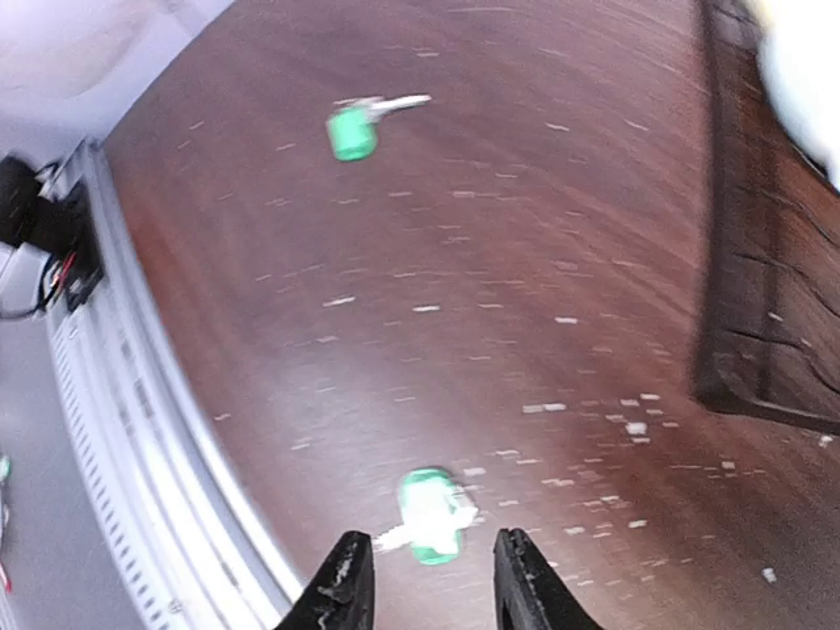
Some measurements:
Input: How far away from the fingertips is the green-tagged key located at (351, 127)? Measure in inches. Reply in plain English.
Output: The separation between the fingertips and the green-tagged key located at (351, 127) measures 10.6 in.
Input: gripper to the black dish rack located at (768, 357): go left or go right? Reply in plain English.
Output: Horizontally, the black dish rack located at (768, 357) is offset from the gripper to the right.
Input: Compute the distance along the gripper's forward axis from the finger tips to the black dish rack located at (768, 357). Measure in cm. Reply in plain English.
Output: Along where the gripper points, the separation between its tips and the black dish rack located at (768, 357) is 8.3 cm.
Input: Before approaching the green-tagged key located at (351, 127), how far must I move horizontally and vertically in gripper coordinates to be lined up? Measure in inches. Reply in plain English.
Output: To line the gripper up with the green-tagged key located at (351, 127) in its own frame, it should move 2.1 in left and 3.5 in up.
